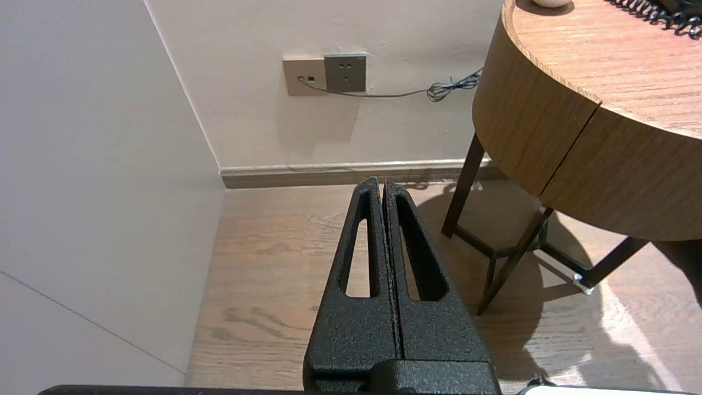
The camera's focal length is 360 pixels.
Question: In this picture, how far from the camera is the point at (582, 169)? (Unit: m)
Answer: 0.396 metres.

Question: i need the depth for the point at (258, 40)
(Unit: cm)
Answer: 69.5 centimetres.

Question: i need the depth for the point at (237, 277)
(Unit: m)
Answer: 0.868 metres.

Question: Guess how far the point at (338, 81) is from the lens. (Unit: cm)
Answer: 77.5 centimetres.

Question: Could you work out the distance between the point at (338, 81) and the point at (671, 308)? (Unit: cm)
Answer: 92.1 centimetres.

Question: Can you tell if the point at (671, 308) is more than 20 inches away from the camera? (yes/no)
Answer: Yes.

